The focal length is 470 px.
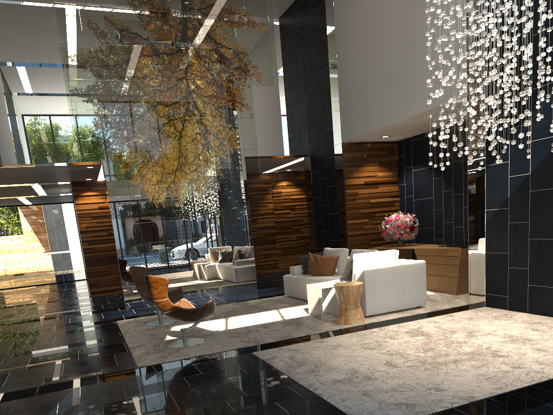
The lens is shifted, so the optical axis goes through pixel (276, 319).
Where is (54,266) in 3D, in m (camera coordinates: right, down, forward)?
(-8.04, -1.93, 16.85)

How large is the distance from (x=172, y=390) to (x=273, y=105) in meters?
7.66

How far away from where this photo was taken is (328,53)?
897cm

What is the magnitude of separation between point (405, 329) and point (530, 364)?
1705 mm

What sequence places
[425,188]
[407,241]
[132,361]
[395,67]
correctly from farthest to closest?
[407,241] → [425,188] → [395,67] → [132,361]

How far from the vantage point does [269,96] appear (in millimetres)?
9728

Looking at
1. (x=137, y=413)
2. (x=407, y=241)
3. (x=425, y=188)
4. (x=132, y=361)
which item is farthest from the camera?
(x=407, y=241)

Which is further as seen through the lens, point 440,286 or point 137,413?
point 440,286

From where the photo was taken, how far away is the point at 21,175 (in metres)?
9.45

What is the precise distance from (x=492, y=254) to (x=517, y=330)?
1502 millimetres

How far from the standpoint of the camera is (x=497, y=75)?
176 inches

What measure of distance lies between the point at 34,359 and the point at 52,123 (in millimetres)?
4795

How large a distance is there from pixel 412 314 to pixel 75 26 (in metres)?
6.91

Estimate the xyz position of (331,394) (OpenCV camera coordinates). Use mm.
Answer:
(434, 596, 3691)

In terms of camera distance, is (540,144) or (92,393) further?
(540,144)

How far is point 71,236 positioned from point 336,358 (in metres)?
15.1

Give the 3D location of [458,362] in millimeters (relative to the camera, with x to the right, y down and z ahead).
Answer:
(1628, 389, 4173)

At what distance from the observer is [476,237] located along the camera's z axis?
6.35m

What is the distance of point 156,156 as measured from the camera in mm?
8175

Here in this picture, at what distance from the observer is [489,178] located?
19.7ft

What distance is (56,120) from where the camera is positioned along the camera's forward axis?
8304mm

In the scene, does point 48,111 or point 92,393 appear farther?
point 48,111

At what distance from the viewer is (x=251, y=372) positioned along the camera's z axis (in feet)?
14.7
